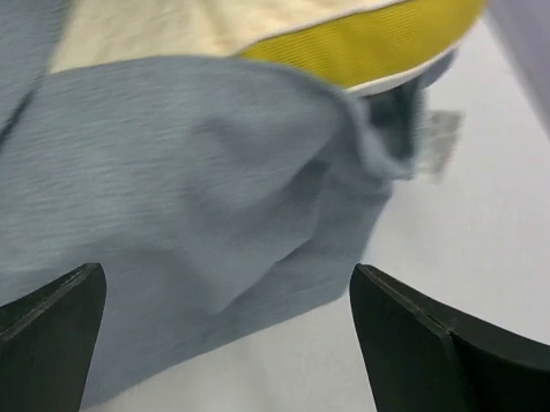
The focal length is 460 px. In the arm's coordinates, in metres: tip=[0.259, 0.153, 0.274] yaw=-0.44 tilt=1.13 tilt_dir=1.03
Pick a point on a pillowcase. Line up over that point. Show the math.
Pillowcase: at (148, 164)
Where the gripper would land: (167, 309)
Gap right in the picture ≈ -0.028 m
Gap up in the picture ≈ 0.045 m
Picture right, in the arm's axes = (cos(yaw), sin(yaw)) = (cos(-0.44), sin(-0.44)) = (0.905, -0.426)
Picture up, in the arm's axes = (-sin(yaw), cos(yaw)) = (0.426, 0.905)
Move = gap right * picture right + gap up * picture up = -0.028 * (0.905, -0.426) + 0.045 * (0.426, 0.905) = (-0.006, 0.053) m
Target = tip + move = (0.259, 0.153) + (-0.006, 0.053) = (0.253, 0.206) m
Length of the move = sqrt((-0.006)^2 + 0.053^2) = 0.053 m
Lined up already (within 0.02 m)? 0.053 >= 0.02, so no
